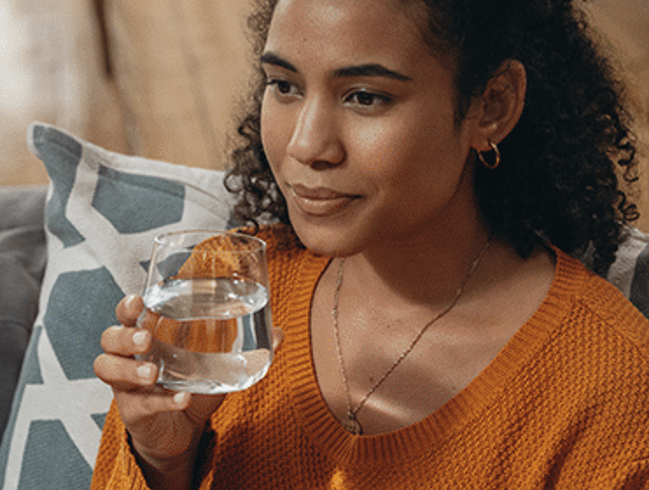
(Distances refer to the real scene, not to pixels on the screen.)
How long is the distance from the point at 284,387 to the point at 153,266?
0.22m

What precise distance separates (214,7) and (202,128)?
38.8 inches

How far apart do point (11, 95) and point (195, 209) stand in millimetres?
2522

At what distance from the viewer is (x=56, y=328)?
51.4 inches

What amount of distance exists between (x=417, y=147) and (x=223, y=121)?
2557 millimetres

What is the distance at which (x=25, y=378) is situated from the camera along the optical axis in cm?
131

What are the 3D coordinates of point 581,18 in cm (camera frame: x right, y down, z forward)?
(19, -17, 111)

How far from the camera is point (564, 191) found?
112cm

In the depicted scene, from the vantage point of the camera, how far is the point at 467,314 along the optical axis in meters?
1.11

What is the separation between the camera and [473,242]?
1135 mm

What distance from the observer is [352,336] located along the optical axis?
1134 mm

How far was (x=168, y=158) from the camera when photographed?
3.30 meters

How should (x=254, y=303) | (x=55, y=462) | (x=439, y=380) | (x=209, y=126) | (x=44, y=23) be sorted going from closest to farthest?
(x=254, y=303) < (x=439, y=380) < (x=55, y=462) < (x=209, y=126) < (x=44, y=23)

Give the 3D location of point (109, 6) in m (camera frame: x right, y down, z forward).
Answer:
(-0.66, -0.73, 4.40)

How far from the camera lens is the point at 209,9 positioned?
4354 mm

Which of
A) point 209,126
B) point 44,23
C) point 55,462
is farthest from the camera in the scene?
point 44,23

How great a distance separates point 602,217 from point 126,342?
0.43 m

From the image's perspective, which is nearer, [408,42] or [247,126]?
[408,42]

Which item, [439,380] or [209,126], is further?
[209,126]

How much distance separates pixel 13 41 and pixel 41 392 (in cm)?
299

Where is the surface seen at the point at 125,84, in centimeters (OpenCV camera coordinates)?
(-53, -42, 377)

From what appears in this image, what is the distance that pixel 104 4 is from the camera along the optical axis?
12.5 ft

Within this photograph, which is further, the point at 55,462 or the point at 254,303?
the point at 55,462
